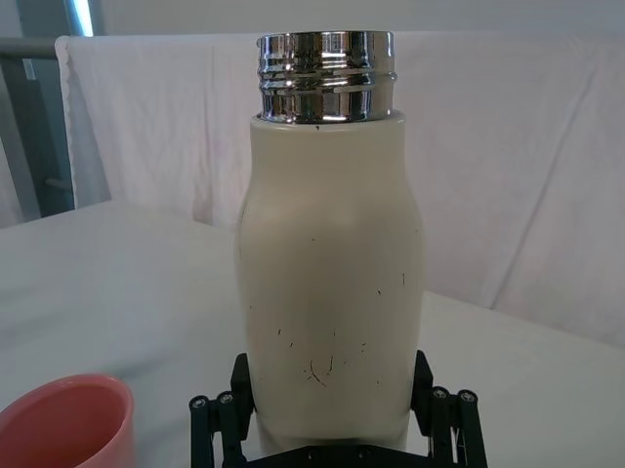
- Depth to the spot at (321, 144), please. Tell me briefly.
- Maybe 10.2cm.
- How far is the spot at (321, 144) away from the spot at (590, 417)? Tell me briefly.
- About 36.2cm apart.
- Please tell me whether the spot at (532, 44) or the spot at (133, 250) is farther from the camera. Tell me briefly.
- The spot at (133, 250) is further.
